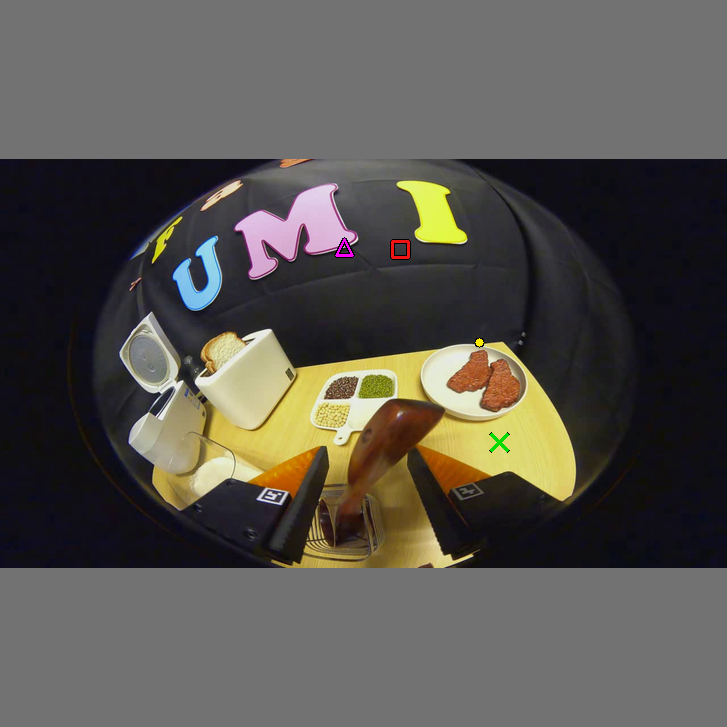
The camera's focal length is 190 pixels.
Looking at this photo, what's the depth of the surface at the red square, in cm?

37.3

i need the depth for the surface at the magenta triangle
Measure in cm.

37.5

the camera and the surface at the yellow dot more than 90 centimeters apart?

Nope

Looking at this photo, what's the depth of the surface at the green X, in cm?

18.2

